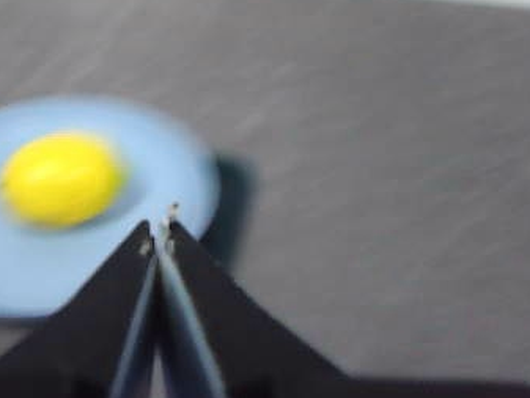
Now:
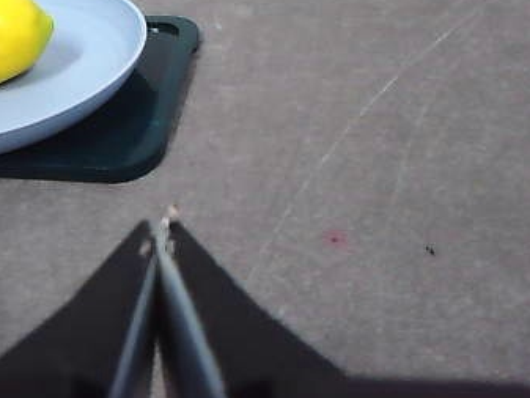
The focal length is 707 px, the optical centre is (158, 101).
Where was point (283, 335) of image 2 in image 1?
on the gripper
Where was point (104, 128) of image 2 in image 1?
hidden
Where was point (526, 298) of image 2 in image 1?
out of view
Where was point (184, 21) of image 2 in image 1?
[245, 166]
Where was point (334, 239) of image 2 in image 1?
out of view
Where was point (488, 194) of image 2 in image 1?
out of view
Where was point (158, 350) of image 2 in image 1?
on the gripper
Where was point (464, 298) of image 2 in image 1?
out of view
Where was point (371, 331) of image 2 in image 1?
out of view
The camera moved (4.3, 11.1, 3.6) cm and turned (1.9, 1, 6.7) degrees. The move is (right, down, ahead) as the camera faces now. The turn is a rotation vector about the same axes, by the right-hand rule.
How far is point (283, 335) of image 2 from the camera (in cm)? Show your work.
Same point in image 1: it moves with the camera, so can't triangulate
Depth by eye ≈ 8.8 cm
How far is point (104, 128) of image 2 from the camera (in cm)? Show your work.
Same point in image 1: hidden, so can't triangulate
Depth by eye ≈ 37.8 cm
